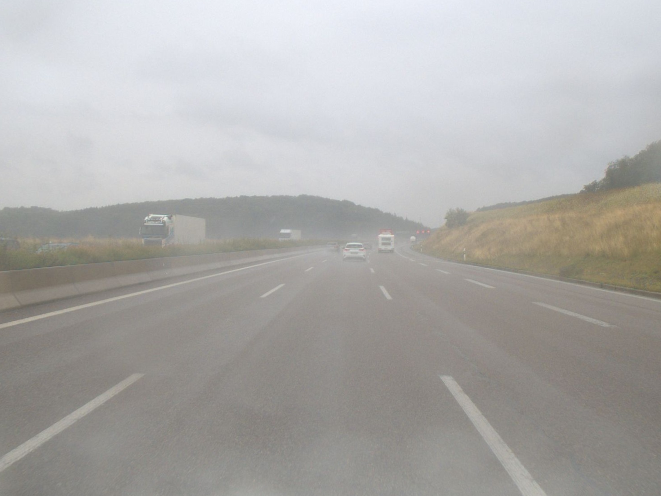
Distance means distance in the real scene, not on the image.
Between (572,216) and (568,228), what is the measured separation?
232 cm

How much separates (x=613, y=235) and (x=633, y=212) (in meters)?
2.23

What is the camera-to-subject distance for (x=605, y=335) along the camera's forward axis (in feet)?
39.3

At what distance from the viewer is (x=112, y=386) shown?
7.95 m

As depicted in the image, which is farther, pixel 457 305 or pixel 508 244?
pixel 508 244

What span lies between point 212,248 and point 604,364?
32259 mm

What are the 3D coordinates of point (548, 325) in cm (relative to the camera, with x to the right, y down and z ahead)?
(413, 141, 1360)

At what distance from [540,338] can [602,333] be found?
5.29 feet

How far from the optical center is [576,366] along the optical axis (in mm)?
9224

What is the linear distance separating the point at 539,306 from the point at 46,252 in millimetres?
13628

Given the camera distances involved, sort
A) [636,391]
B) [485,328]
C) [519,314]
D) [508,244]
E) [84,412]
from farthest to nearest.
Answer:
[508,244] > [519,314] > [485,328] > [636,391] > [84,412]

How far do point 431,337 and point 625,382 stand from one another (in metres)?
4.33

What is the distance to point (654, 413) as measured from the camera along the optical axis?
6.62 meters

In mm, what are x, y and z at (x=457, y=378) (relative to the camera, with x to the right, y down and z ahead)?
(1468, 1439, 8345)

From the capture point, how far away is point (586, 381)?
27.0 feet

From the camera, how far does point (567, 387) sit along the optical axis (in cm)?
783

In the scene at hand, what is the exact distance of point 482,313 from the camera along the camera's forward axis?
1586 cm

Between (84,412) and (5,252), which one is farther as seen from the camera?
(5,252)

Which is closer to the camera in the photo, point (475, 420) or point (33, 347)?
point (475, 420)

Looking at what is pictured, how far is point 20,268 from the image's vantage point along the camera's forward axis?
1708cm

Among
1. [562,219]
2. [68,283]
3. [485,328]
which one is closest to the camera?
[485,328]

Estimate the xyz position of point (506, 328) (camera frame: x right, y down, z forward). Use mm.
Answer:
(3258, 1418, 13288)

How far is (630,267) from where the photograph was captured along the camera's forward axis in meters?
33.5
